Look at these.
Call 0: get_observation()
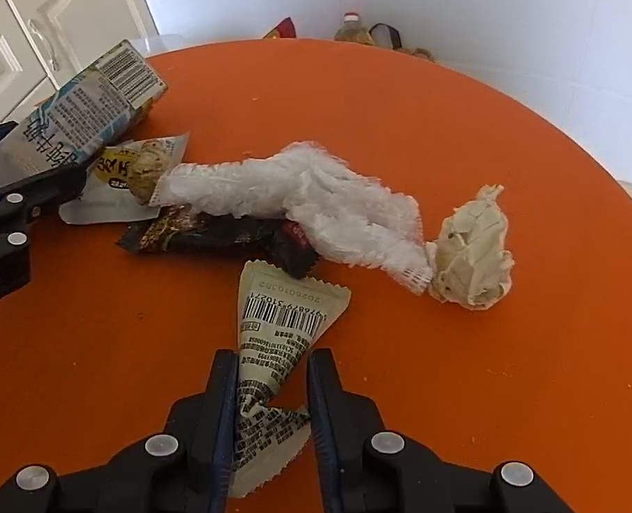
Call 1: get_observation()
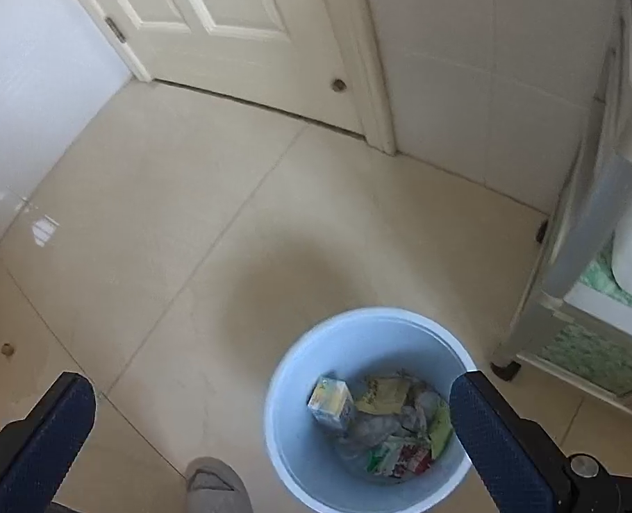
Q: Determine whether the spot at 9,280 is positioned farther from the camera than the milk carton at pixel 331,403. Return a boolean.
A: True
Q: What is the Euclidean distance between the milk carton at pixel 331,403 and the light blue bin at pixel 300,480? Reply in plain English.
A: It's about 0.136 m.
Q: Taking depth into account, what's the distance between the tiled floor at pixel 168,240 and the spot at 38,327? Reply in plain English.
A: That's roughly 0.439 m.
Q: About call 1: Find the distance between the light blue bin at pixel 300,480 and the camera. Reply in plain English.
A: Around 0.446 m.
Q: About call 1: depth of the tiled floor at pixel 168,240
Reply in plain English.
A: It's about 0.954 m away.
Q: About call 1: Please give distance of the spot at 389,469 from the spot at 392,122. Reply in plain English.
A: Roughly 0.634 m in a straight line.
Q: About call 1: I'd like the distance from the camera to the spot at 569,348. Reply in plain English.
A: The spot at 569,348 sits about 0.447 m away.
